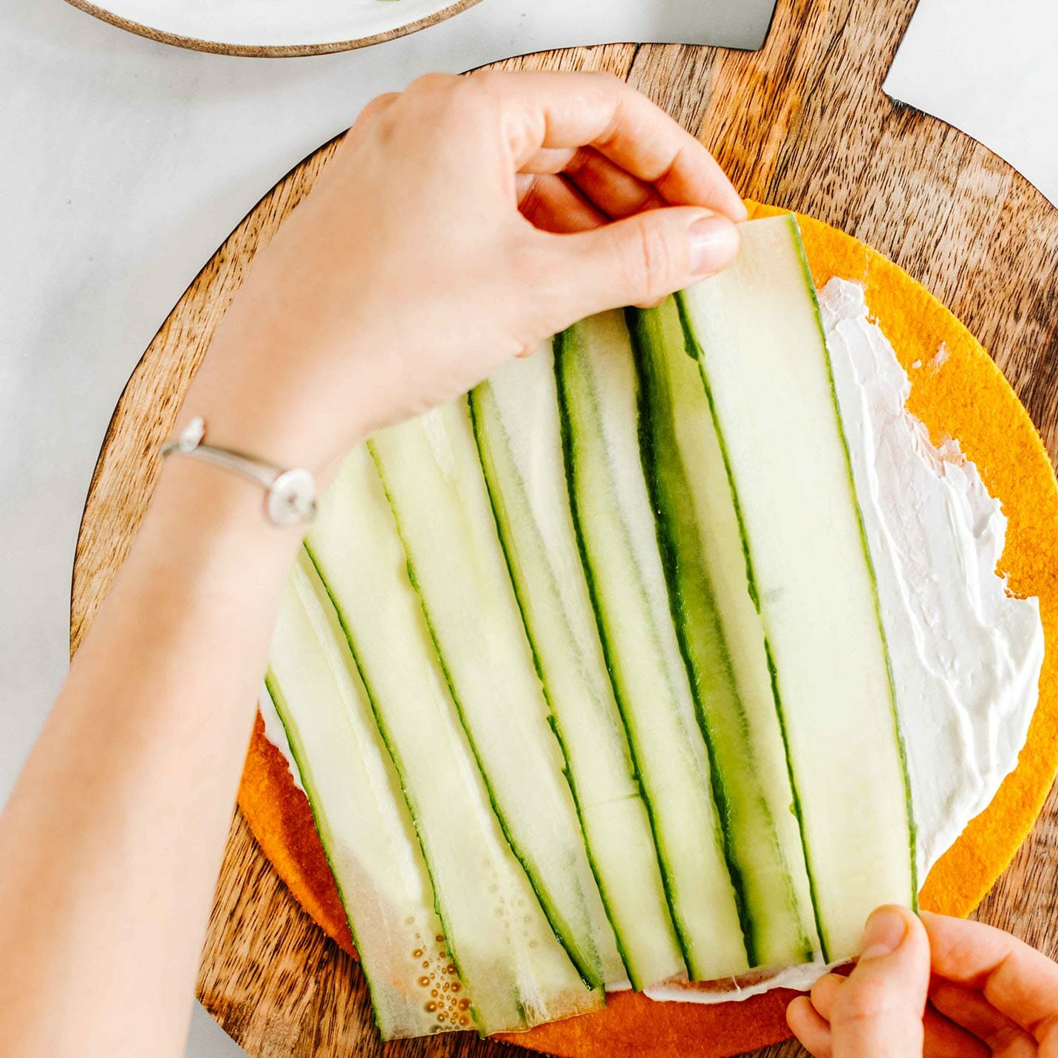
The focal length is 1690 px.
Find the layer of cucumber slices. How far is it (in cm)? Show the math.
Location: (603, 666)
Edge pixels: (489, 1030), (750, 224)
Size in pixels = sqrt((750 - 489)**2 + (1030 - 224)**2) = 847 px
Actual size ~ 26.7 cm
Depth = focal length * actual size / size in pixels = 1690 * 26.7 / 847 = 53.3 cm
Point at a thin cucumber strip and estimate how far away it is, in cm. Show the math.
Location: (810, 574)
Edge pixels: (747, 222), (855, 949)
Size in pixels = sqrt((855 - 747)**2 + (949 - 222)**2) = 735 px
Actual size ~ 23.0 cm
Depth = focal length * actual size / size in pixels = 1690 * 23.0 / 735 = 52.9 cm
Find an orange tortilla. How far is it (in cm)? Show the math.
Location: (983, 844)
Edge pixels: (507, 1035), (1039, 446)
Size in pixels = sqrt((1039 - 507)**2 + (1035 - 446)**2) = 794 px
Actual size ~ 26.1 cm
Depth = focal length * actual size / size in pixels = 1690 * 26.1 / 794 = 55.6 cm
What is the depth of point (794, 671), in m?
0.526
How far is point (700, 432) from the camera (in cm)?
52.6
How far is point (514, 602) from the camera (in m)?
0.539
